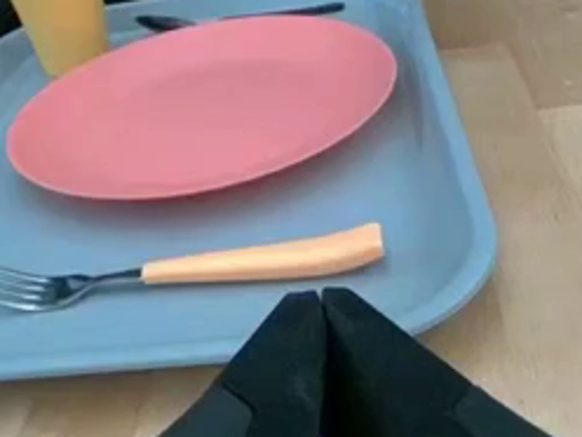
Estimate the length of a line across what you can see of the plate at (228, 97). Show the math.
True size ≈ 23.8 cm
Edges: (7, 152), (394, 66)
Size in pixels = √((394 − 7)² + (152 − 66)²) = 396 px
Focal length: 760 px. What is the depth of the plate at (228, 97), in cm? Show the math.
Distance = focal length × true size ÷ size in pixels = 760 × 23.8 ÷ 396 = 45.7 cm
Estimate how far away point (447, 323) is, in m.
0.298
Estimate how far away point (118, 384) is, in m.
0.305
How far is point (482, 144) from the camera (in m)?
0.407
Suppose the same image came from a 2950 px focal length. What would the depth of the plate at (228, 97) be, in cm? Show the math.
Distance = focal length × true size ÷ size in pixels = 2950 × 23.8 ÷ 396 = 177.3 cm
